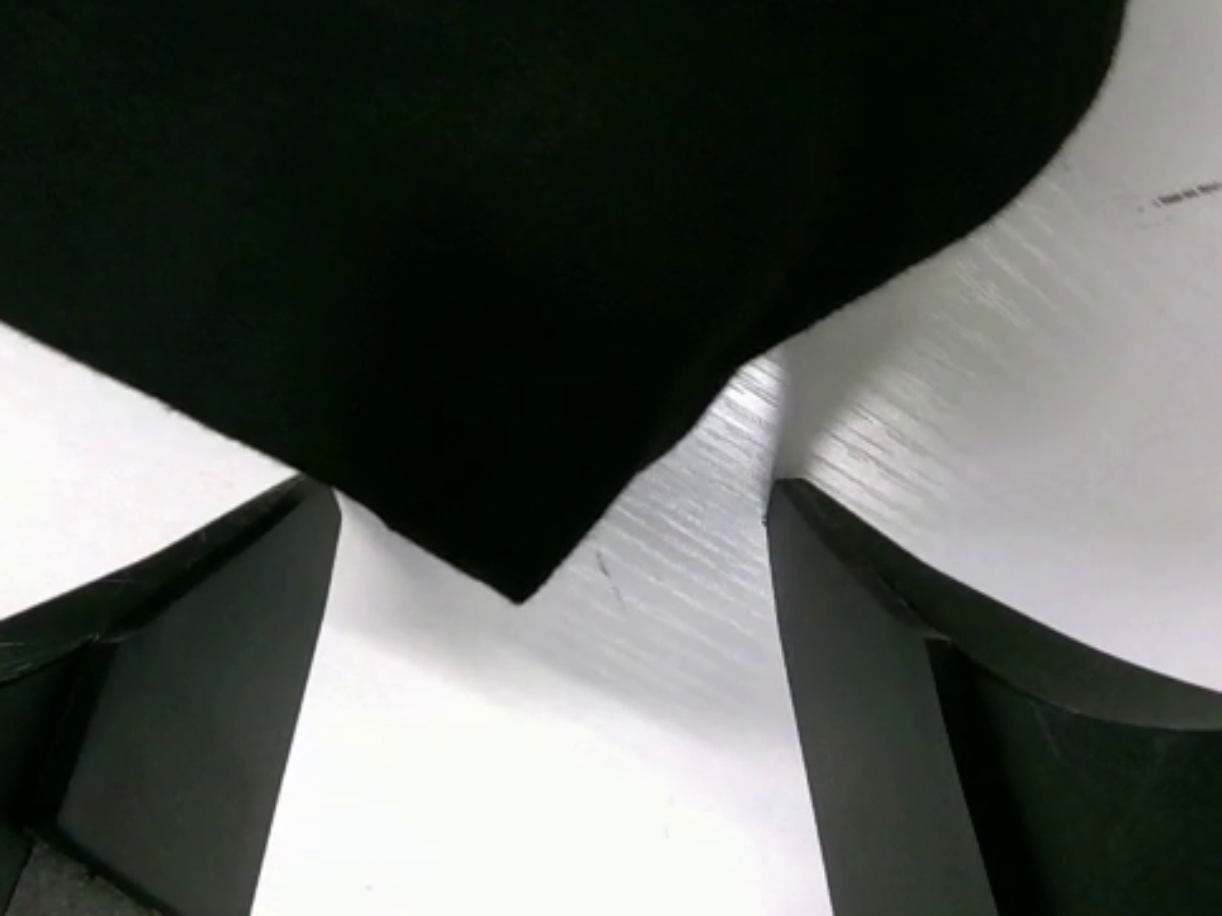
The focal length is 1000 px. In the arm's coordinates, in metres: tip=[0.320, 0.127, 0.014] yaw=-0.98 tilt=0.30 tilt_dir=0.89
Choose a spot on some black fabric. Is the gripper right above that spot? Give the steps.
Black fabric: pixel (416, 125)
Spot straight below the gripper: (547, 500)
Gap right in the picture ≈ -0.014 m
Gap up in the picture ≈ 0.058 m
Picture right, in the arm's axes = (cos(yaw), sin(yaw)) = (cos(-0.98), sin(-0.98)) = (0.557, -0.830)
Picture up, in the arm's axes = (-sin(yaw), cos(yaw)) = (0.830, 0.557)
Move = gap right × picture right + gap up × picture up = -0.014 × (0.557, -0.830) + 0.058 × (0.830, 0.557) = (0.040, 0.044) m
Goal = tip + move = (0.320, 0.127) + (0.040, 0.044) = (0.360, 0.171) m
Length of the move = √(0.040² + 0.044²) = 0.059 m
Lined up (within 0.02 m)? 0.059 ≥ 0.02, so no
